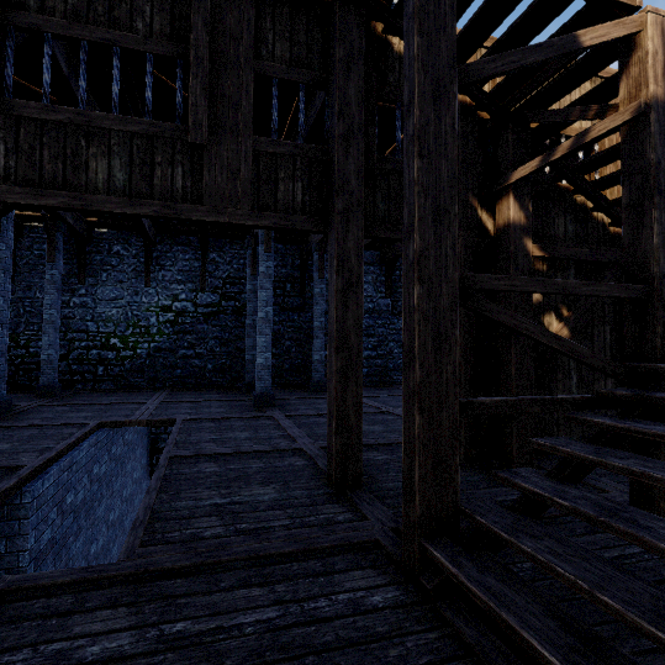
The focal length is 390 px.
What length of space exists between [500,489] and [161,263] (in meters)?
14.4

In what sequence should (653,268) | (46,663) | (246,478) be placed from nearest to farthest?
(46,663) < (653,268) < (246,478)

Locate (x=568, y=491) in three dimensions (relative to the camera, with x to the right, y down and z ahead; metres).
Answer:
(1.51, 1.02, 2.60)

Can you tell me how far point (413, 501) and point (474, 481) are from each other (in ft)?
8.31

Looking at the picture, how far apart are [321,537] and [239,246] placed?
14350mm

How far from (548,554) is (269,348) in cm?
884

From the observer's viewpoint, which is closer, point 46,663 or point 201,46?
point 46,663

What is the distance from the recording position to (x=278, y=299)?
54.2 feet

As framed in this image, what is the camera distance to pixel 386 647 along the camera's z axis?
216 centimetres

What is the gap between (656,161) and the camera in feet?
11.6

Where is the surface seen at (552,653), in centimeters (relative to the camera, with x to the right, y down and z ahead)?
(93, 136, 171)

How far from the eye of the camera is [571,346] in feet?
10.7

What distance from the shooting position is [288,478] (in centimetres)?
488

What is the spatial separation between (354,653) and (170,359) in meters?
14.5

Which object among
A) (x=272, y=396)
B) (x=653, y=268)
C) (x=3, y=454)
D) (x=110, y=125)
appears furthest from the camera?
(x=272, y=396)

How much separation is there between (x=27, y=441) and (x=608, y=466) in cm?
797

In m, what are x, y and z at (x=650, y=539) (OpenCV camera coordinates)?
(1.54, 1.00, 1.97)

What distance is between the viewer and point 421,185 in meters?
2.80

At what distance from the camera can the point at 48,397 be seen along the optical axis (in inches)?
449

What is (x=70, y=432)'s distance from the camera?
7178mm

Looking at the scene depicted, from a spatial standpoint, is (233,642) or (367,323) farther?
(367,323)

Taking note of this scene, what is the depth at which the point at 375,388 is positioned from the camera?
628 inches

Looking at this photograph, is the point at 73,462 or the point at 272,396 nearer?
the point at 73,462
